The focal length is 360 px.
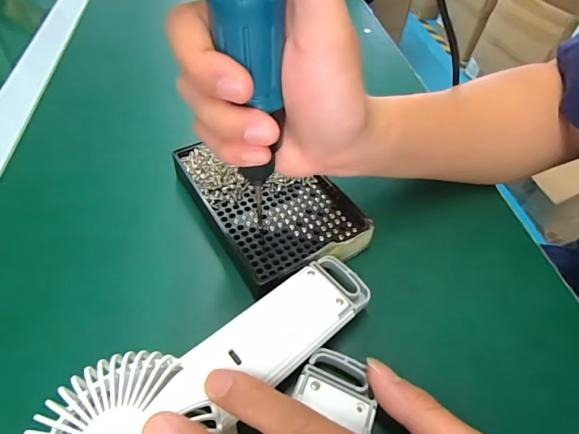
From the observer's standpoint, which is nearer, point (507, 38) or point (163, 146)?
point (163, 146)

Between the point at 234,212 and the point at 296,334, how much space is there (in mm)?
103

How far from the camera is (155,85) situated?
1.297 feet

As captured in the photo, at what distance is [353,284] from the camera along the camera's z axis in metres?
0.214

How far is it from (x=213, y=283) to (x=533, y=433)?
191 mm

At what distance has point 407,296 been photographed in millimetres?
235

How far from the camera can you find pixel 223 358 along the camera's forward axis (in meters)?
0.172

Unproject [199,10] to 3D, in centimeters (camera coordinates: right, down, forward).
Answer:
(-3.9, -9.0, 15.6)

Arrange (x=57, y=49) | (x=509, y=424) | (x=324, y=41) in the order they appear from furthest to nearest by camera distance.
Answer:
(x=57, y=49)
(x=509, y=424)
(x=324, y=41)

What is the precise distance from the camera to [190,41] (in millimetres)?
148

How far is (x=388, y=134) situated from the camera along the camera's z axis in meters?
0.201

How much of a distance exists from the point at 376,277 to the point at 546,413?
4.43 inches

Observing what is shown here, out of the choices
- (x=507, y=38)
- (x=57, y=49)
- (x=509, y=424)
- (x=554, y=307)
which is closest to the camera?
(x=509, y=424)

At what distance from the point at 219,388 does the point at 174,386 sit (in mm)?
21

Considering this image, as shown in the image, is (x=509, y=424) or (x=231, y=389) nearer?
(x=231, y=389)

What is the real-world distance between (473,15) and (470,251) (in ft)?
6.527

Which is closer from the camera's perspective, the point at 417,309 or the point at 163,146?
the point at 417,309

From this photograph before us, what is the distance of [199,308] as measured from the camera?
0.217 metres

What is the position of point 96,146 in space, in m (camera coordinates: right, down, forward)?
(-0.172, -0.063, 0.320)

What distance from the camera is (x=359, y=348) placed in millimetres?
207

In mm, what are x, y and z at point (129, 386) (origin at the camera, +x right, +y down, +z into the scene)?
(-70, 74, 157)

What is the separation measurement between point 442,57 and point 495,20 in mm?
489

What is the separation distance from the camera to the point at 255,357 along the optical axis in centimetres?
17.4
